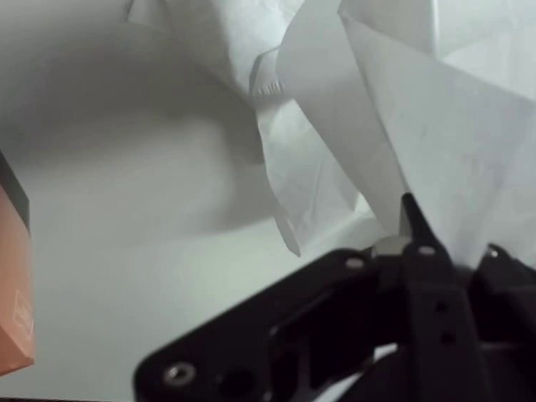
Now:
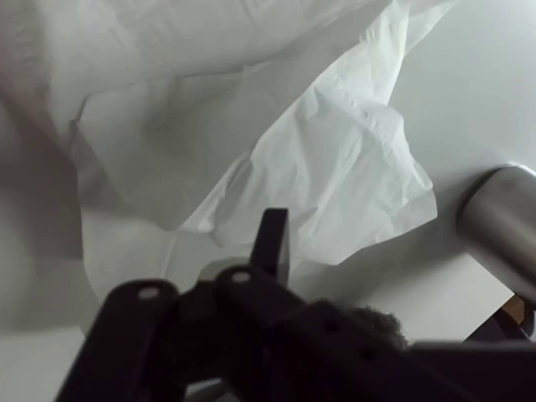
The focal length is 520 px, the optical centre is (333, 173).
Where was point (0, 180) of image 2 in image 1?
[205, 124]
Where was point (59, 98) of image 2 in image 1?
[236, 65]
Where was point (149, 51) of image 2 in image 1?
[289, 10]
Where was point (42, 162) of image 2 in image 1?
[228, 106]
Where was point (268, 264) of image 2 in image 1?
on the gripper
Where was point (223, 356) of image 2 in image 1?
on the gripper
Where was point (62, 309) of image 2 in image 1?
[257, 205]
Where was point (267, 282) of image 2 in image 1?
on the gripper
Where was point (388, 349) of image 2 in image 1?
on the gripper
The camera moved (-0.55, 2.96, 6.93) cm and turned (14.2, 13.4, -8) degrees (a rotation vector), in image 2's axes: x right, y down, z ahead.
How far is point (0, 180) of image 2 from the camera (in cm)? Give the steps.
Match in image 1: (205, 124)
Lens distortion: small
Without the rotation = (205, 124) rotated by (-14.2, -13.4, 8) degrees = (64, 227)
Shift in x = 64 - 0 = 64 px
Pixels from centre = 64 - 333 = -269 px
Depth = (focal length × move right - pixels from centre × move ahead) / shift = (520 × (-0.55) - (-269) × 6.93) / 64 = (-286 - (-1864.17)) / 64 = 1578.17 / 64 = 24.7 cm
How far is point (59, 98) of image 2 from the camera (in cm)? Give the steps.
Match in image 1: (236, 65)
Lens distortion: small
Without the rotation = (236, 65) rotated by (-14.2, -13.4, 8) degrees = (114, 171)
Shift in y = 171 - 98 = 73 px
Pixels from centre = 171 - 173 = -2 px
Depth = (focal length × move down - pixels from centre × move ahead) / shift = (520 × 2.96 - (-2) × 6.93) / 73 = (1539.2 - (-13.86)) / 73 = 1553.06 / 73 = 21.3 cm
